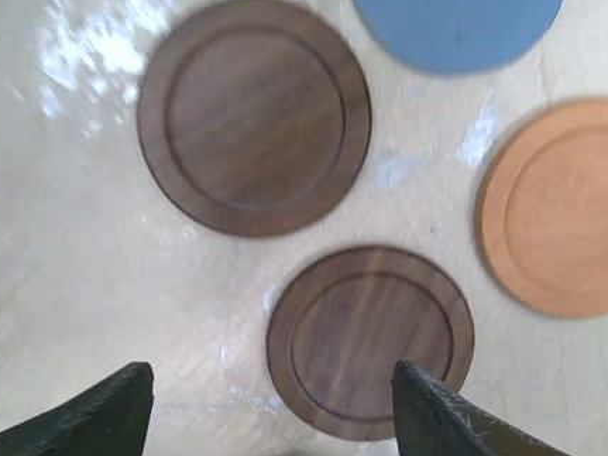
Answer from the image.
[request] Is the blue-grey coaster at (453,6) closer to the left or right edge of the photo?
[reply] right
[request] With sorted(objs, key=lambda o: -o.x), would the tan-orange coaster at (587,208) appear before or after a detection at the image's centre column?
[reply] before
